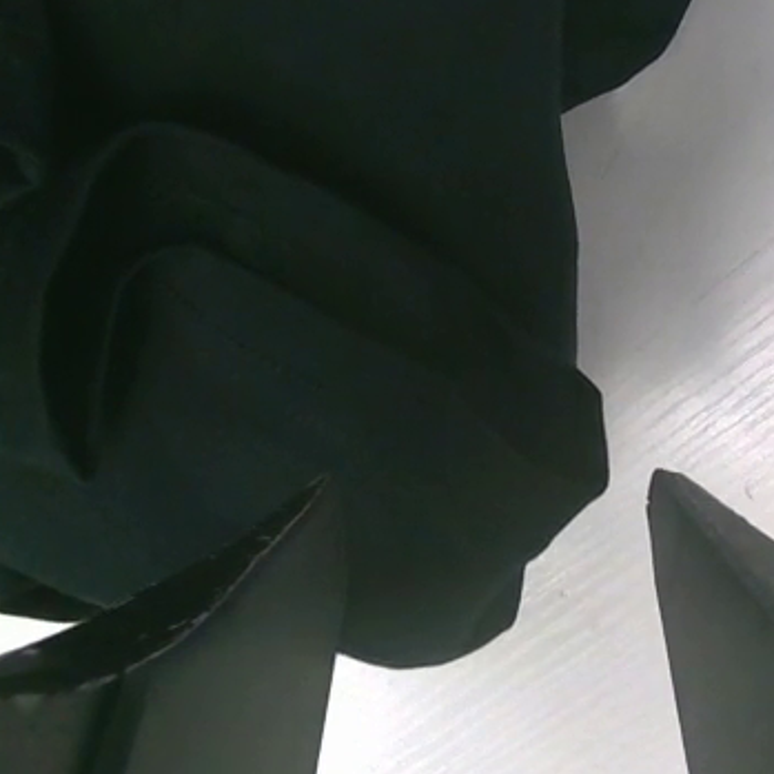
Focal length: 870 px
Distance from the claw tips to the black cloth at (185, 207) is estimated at 8 centimeters.
